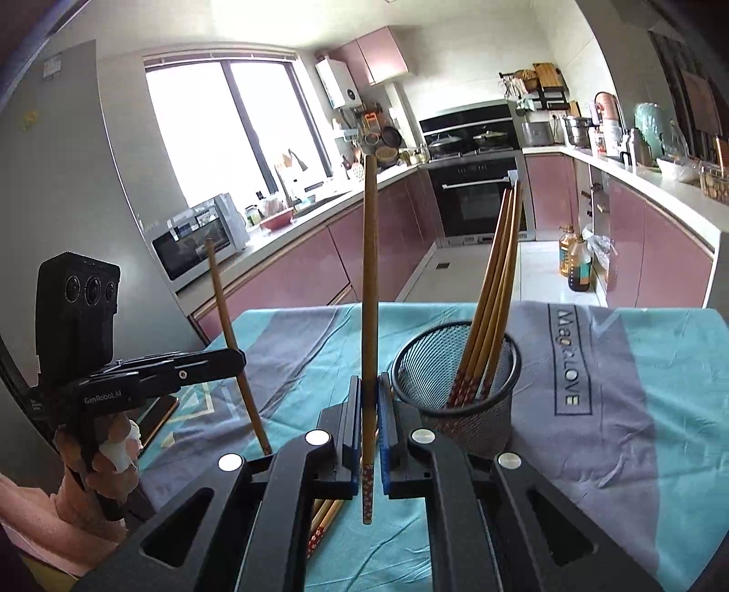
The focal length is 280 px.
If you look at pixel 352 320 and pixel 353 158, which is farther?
pixel 353 158

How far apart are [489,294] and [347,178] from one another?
233.4 cm

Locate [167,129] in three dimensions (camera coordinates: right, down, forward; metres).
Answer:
(-1.101, -1.030, 0.991)

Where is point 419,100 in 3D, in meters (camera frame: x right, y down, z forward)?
(0.527, -2.115, 2.119)

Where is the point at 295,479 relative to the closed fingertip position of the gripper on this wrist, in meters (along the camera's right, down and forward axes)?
(-0.019, 0.004, -0.070)

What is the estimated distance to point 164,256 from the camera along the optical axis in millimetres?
755

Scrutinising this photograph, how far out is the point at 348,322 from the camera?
431 millimetres

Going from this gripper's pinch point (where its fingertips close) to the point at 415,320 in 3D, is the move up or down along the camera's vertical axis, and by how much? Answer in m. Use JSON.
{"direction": "up", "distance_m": 0.029}

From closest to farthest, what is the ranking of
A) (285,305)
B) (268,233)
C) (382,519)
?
(382,519) → (285,305) → (268,233)

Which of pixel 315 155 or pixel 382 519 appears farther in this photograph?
pixel 315 155

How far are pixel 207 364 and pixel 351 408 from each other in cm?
10.0

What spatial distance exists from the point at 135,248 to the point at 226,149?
130.8cm

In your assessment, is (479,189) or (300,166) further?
(479,189)

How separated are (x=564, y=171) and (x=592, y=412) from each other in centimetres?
222.0

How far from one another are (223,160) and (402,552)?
1.884 meters

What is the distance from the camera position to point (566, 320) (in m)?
0.269

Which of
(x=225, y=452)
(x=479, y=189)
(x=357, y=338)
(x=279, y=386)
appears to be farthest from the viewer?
(x=479, y=189)

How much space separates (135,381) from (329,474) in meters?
0.114

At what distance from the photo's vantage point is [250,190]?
1569 millimetres

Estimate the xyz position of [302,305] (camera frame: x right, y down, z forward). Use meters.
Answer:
(-0.247, -0.038, 1.068)

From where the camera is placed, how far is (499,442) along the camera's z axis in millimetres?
177

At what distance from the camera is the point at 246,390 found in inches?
6.51

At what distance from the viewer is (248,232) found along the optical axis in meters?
1.179

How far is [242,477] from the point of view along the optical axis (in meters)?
0.061

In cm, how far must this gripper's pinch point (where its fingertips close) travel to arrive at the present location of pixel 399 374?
6.2

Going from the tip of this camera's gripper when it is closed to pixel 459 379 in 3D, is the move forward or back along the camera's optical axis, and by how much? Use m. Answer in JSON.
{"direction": "forward", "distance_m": 0.065}

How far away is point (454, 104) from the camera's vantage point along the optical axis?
199.9cm
